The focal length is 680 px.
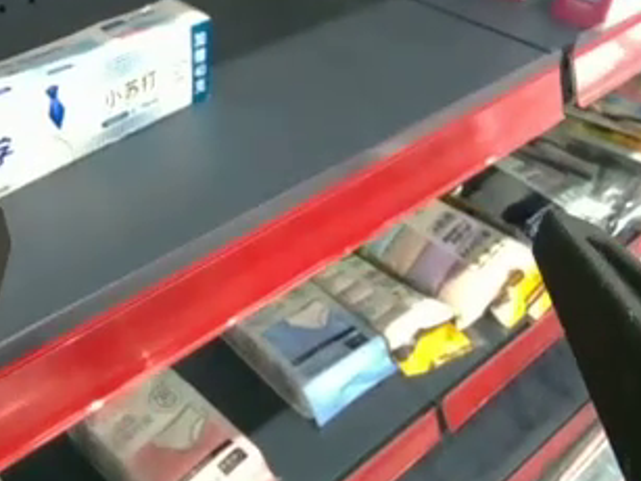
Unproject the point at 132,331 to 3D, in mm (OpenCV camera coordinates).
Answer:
(-81, 39, 286)

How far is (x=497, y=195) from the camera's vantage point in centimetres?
85.7

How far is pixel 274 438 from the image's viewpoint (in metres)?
0.687

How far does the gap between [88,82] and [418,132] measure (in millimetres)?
178

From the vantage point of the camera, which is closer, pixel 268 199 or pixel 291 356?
pixel 268 199

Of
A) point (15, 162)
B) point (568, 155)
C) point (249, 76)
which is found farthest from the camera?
point (568, 155)

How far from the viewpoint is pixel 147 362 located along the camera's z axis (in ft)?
0.973

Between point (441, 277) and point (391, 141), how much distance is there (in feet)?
1.486

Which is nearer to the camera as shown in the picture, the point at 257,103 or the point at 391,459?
the point at 257,103

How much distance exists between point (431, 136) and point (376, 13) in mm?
162

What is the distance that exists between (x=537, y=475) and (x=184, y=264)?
994 millimetres

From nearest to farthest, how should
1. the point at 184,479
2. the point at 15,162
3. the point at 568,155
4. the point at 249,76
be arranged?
the point at 15,162 < the point at 249,76 < the point at 184,479 < the point at 568,155

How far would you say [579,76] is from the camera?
1.601ft

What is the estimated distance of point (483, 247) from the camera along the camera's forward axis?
81.2cm

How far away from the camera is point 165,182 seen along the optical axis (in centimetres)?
33.4

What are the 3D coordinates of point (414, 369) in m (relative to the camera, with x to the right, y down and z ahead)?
(0.099, 0.140, 0.763)

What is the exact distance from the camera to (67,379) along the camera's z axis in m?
0.270

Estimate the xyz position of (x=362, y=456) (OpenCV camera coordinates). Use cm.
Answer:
(4.0, 21.5, 68.5)

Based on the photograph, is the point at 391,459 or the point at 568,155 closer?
the point at 391,459

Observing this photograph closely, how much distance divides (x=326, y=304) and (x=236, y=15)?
1.190 ft

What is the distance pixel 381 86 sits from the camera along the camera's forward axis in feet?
1.383

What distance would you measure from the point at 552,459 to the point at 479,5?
33.35 inches

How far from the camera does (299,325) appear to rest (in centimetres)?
74.2
